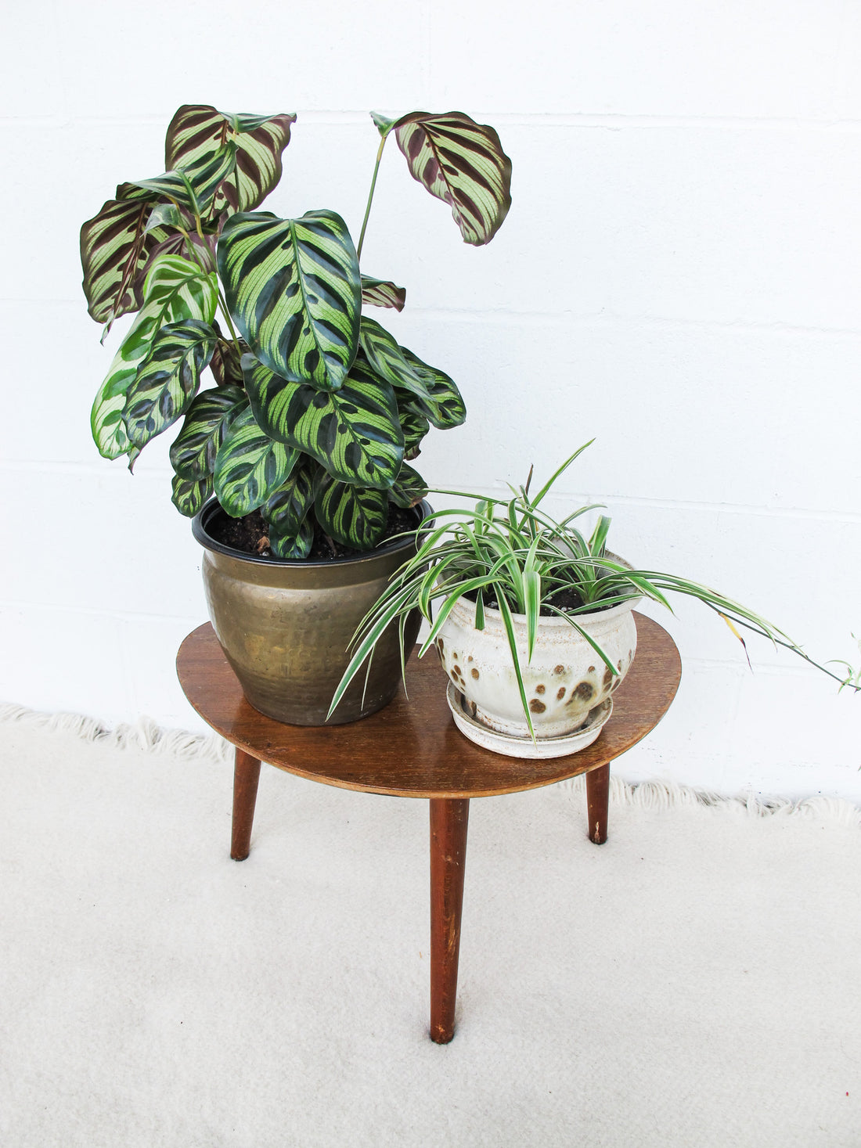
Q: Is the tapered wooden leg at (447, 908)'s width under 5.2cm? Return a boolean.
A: True
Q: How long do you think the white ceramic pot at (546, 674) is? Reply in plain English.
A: In the real world, the longest dimension of the white ceramic pot at (546, 674) is about 16.7cm.
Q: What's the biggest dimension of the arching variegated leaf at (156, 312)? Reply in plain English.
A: At its longest, the arching variegated leaf at (156, 312) measures roughly 17.9cm.
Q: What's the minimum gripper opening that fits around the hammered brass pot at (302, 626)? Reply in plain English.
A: The width across the hammered brass pot at (302, 626) works out to 24.7cm.
